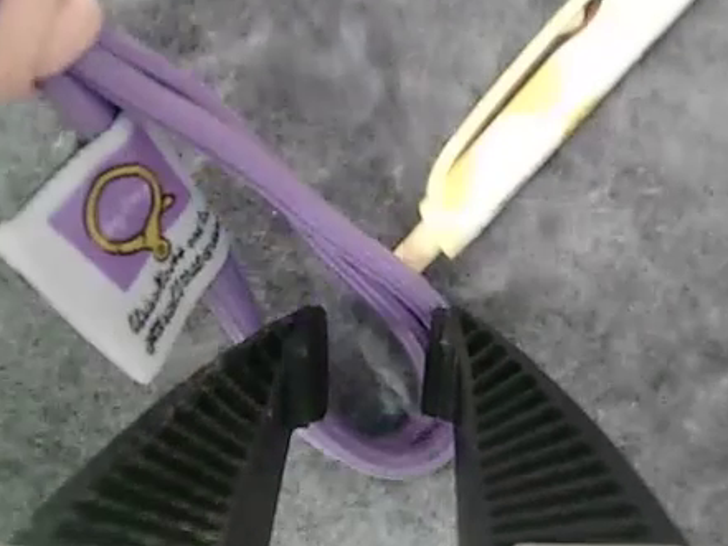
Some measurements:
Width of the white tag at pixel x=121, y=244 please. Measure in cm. roughly 3 cm
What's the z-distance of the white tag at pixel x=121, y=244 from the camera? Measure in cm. roughly 11 cm
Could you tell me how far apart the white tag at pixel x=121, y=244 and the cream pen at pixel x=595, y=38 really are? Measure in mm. roughly 82 mm
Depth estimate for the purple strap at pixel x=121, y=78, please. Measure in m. roughly 0.11 m
